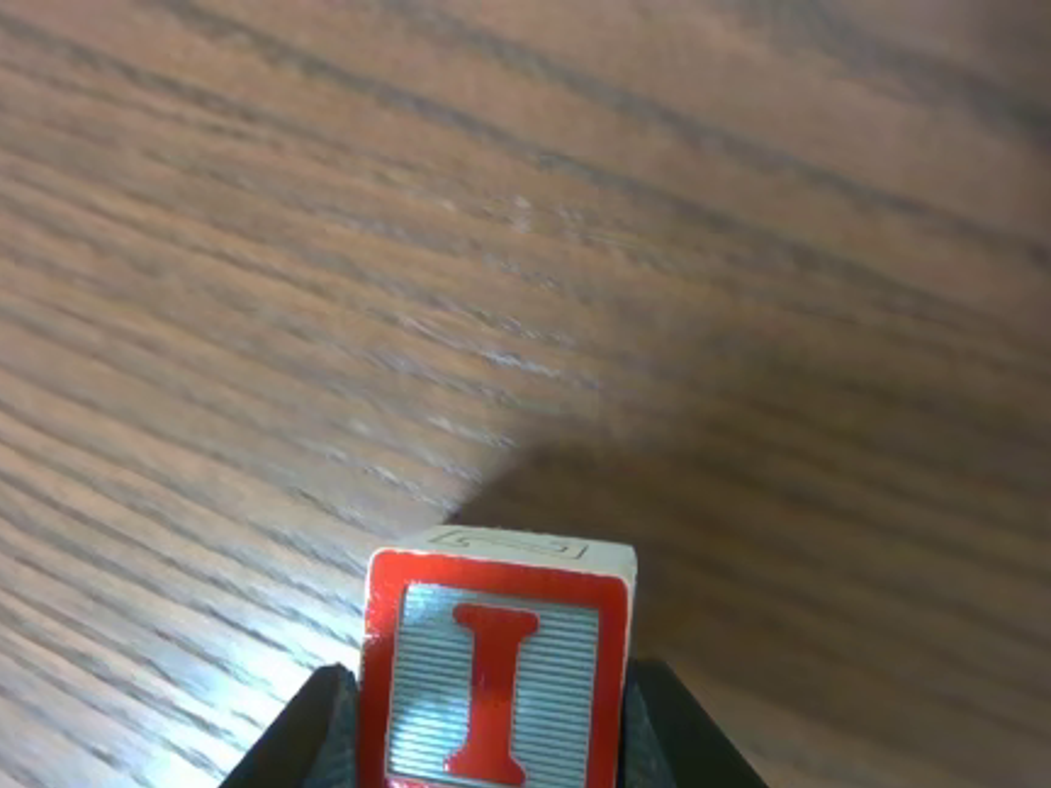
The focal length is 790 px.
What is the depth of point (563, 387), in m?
0.115
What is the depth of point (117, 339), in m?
0.130
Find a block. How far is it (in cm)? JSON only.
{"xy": [499, 606], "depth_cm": 8.3}
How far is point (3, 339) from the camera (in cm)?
13.5
